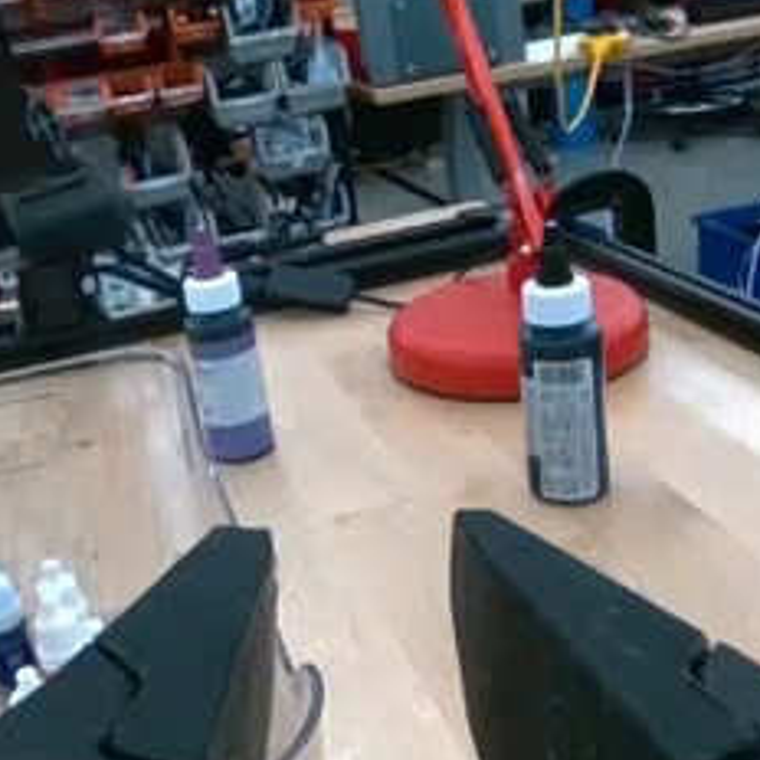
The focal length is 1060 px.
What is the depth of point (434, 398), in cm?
58.5
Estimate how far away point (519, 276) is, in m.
0.608
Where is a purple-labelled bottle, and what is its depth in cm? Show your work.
Position in the image: (214, 316)
Edge pixels: (203, 230), (242, 459)
Apparent size = sqrt((242 - 203)^2 + (459 - 230)^2) = 232 px
Actual size ≈ 11.9 cm
Depth = focal length * actual size / apparent size = 1060 * 11.9 / 232 = 54.4 cm
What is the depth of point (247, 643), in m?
0.075
